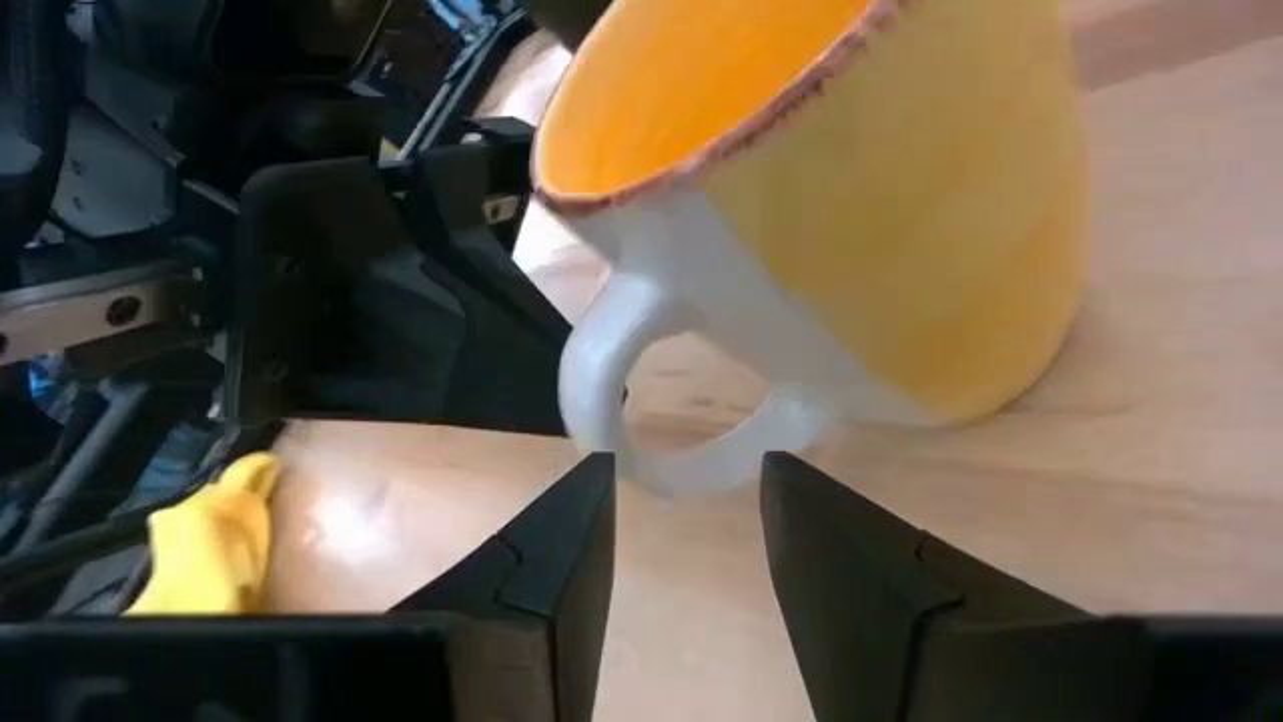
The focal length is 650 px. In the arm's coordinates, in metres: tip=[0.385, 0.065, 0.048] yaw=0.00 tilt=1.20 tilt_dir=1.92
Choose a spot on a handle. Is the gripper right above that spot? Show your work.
Handle: at (638, 313)
Going straight down, the gripper lands at: (877, 592)
Gap right in the image ≈ 0.006 m, ignoring height (the point only appears left of the landing spot because of the viewpoint)
Gap up in the image ≈ 0.017 m
Image right, in the arm's axes = (cos(yaw), sin(yaw)) = (cos(0.00), sin(0.00)) = (1.000, 0.000)
Image up, in the arm's axes = (-sin(yaw), cos(yaw)) = (0.000, 1.000)
Move = gap right × image right + gap up × image up = 0.006 × (1.000, 0.000) + 0.017 × (0.000, 1.000) = (0.006, 0.017) m
Target = tip + move = (0.385, 0.065) + (0.006, 0.017) = (0.391, 0.082) m
Distance to move = √(0.006² + 0.017²) = 0.018 m
Lined up (within 0.02 m)? 0.018 < 0.02, so yes
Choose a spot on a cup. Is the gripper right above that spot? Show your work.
Cup: at (808, 159)
Going straight down, the gripper lands at: (877, 592)
Gap right in the image ≈ 0.042 m, ignoring height (the point only appears left of the landing spot because of the viewpoint)
Gap up in the image ≈ 0.013 m
Image right, in the arm's axes = (cos(yaw), sin(yaw)) = (cos(0.00), sin(0.00)) = (1.000, 0.000)
Image up, in the arm's axes = (-sin(yaw), cos(yaw)) = (0.000, 1.000)
Move = gap right × image right + gap up × image up = 0.042 × (1.000, 0.000) + 0.013 × (0.000, 1.000) = (0.042, 0.013) m
Target = tip + move = (0.385, 0.065) + (0.042, 0.013) = (0.427, 0.078) m
Distance to move = √(0.042² + 0.013²) = 0.044 m
Lined up (within 0.02 m)? 0.044 ≥ 0.02, so no
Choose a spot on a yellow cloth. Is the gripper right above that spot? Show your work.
Yellow cloth: at (211, 532)
Going straight down, the gripper lands at: (877, 592)
Gap right in the image ≈ -0.374 m
Gap up in the image ≈ 0.119 m
Image right, in the arm's axes = (cos(yaw), sin(yaw)) = (cos(0.00), sin(0.00)) = (1.000, 0.000)
Image up, in the arm's axes = (-sin(yaw), cos(yaw)) = (0.000, 1.000)
Move = gap right × image right + gap up × image up = -0.374 × (1.000, 0.000) + 0.119 × (0.000, 1.000) = (-0.374, 0.119) m
Target = tip + move = (0.385, 0.065) + (-0.374, 0.119) = (0.011, 0.184) m
Distance to move = √((-0.374)² + 0.119²) = 0.392 m
Lined up (within 0.02 m)? 0.392 ≥ 0.02, so no
